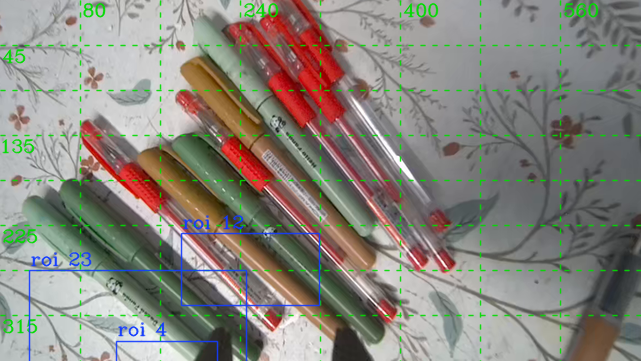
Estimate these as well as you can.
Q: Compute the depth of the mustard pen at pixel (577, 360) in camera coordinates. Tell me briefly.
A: The depth is 15.7 cm.
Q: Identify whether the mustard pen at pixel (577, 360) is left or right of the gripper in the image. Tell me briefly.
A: From what I can see, right.
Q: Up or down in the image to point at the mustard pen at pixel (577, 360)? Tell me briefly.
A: Move the hand down.
